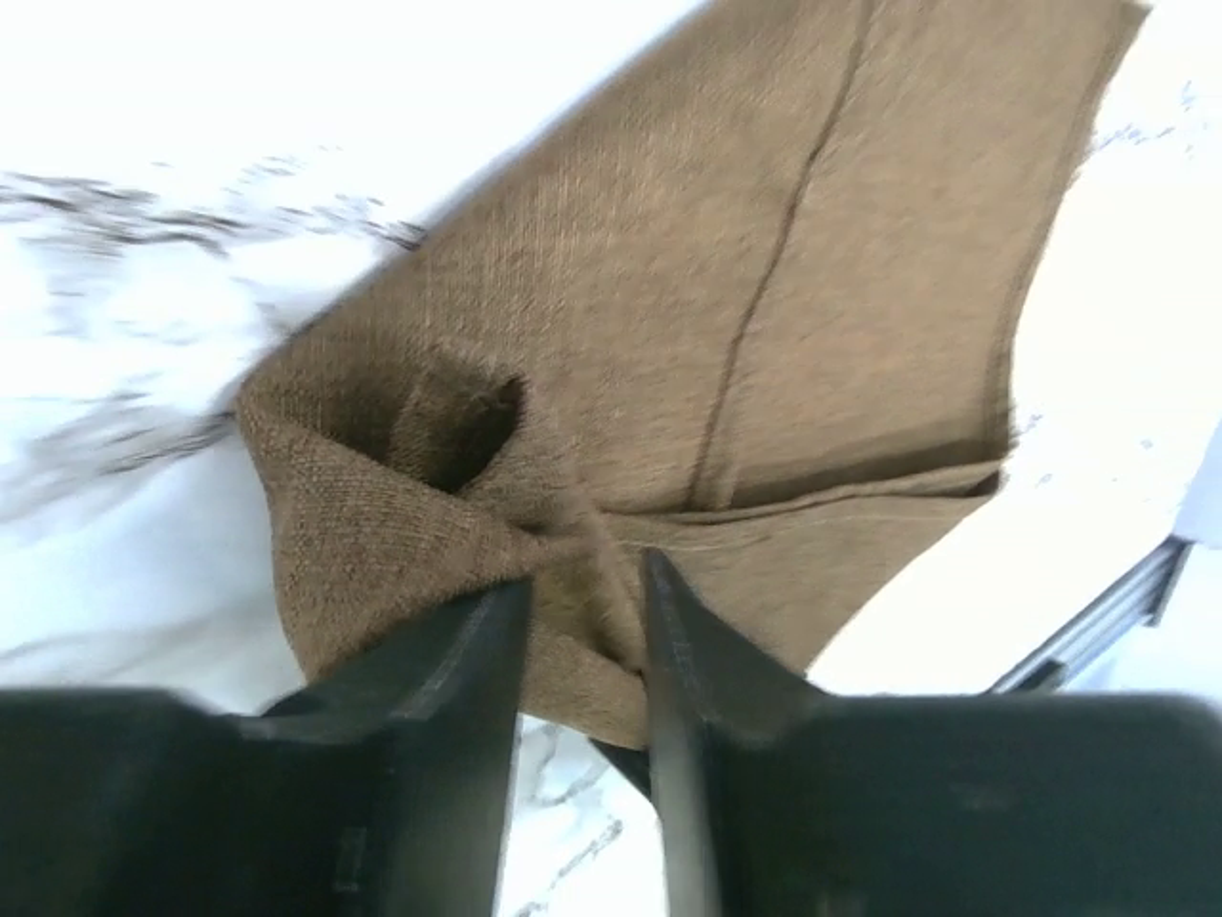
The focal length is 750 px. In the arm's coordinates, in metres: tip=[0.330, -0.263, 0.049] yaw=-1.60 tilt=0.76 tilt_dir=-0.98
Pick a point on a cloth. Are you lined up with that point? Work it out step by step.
Cloth: pixel (711, 335)
Spot straight below the gripper: (559, 543)
Error right in the image ≈ 0.059 m
Error up in the image ≈ 0.029 m
Image right, in the arm's axes = (cos(yaw), sin(yaw)) = (cos(-1.60), sin(-1.60)) = (-0.029, -1.000)
Image up, in the arm's axes = (-sin(yaw), cos(yaw)) = (1.000, -0.029)
Move = error right · image right + error up · image up = 0.059 · (-0.029, -1.000) + 0.029 · (1.000, -0.029) = (0.027, -0.060) m
New position = tip + move = (0.330, -0.263) + (0.027, -0.060) = (0.357, -0.323) m
Length of the move = √(0.027² + (-0.060)²) = 0.066 m
Lined up (within 0.02 m)? 0.066 ≥ 0.02, so no
